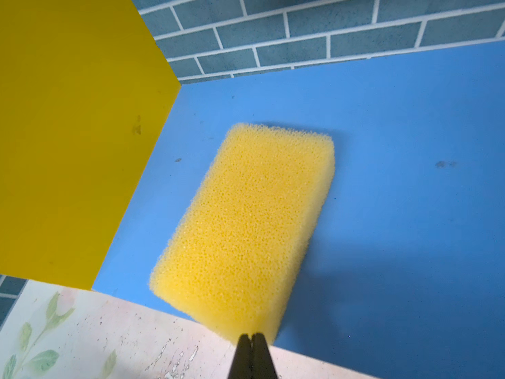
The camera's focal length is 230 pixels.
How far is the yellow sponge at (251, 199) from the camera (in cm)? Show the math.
True size ~ 11.4 cm
Edge pixels: (206, 326), (278, 127)
Size in pixels = sqrt((278 - 206)**2 + (326 - 127)**2) = 212 px
Distance from the camera = focal length * true size / size in pixels = 230 * 11.4 / 212 = 12.4 cm
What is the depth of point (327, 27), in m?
0.350
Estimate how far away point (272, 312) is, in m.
0.107
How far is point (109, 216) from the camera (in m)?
0.179
